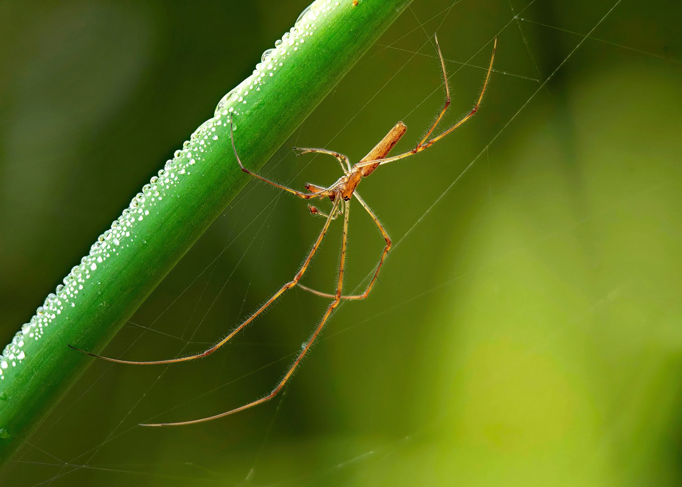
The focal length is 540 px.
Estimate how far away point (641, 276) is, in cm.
4.0
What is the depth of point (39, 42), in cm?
3.5
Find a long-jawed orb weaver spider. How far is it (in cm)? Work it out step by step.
Location: (339, 205)
Edges: (168, 424), (495, 38)
Size in pixels = √((495 − 168)² + (424 − 38)²) = 506 px
Actual size ≈ 3.9 cm
Distance = focal length × actual size / size in pixels = 540 × 3.9 / 506 = 4.2 cm
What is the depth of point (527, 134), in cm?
4.1
